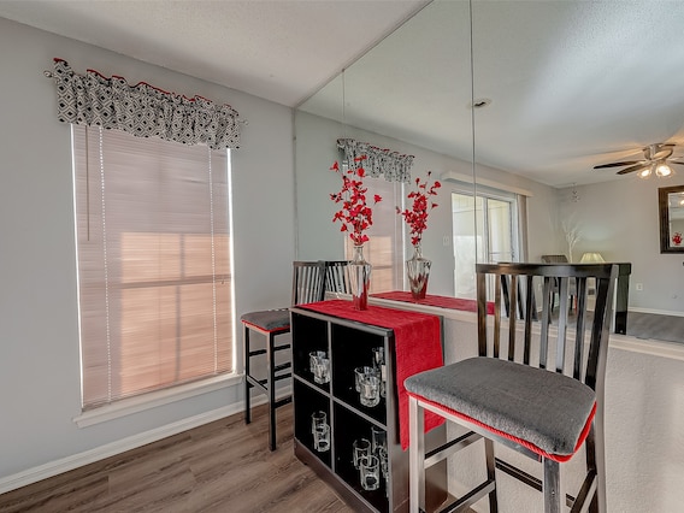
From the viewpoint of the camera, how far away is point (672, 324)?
101 centimetres

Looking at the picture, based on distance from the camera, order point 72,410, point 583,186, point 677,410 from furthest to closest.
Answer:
point 72,410 > point 583,186 > point 677,410

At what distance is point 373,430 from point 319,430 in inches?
14.6

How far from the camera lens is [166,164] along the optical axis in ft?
7.31

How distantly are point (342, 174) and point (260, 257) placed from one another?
3.09 feet

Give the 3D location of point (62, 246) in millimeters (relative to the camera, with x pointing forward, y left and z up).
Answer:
(1890, 1623, 60)

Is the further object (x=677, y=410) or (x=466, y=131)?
(x=466, y=131)

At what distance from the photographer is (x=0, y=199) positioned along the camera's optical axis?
1722mm

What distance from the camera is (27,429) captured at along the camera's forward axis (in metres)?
1.79

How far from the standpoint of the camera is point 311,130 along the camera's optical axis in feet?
8.92

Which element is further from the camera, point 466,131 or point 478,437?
point 466,131

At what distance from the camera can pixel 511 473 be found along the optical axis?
119 centimetres

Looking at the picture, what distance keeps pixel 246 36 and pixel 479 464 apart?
2.59 metres

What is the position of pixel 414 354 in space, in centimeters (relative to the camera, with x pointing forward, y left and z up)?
(139, -32, -42)

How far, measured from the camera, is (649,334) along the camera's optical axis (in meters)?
1.04

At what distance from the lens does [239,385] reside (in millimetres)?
2502

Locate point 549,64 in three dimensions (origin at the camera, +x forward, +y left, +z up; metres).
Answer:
(1.35, -0.87, 0.81)

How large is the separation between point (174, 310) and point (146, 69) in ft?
5.34

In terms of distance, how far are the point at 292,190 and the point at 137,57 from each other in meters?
1.35

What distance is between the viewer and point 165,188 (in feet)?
7.28

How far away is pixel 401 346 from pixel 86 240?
6.42 ft

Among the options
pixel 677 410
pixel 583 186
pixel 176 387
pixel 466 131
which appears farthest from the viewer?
pixel 176 387

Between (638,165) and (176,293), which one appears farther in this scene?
(176,293)
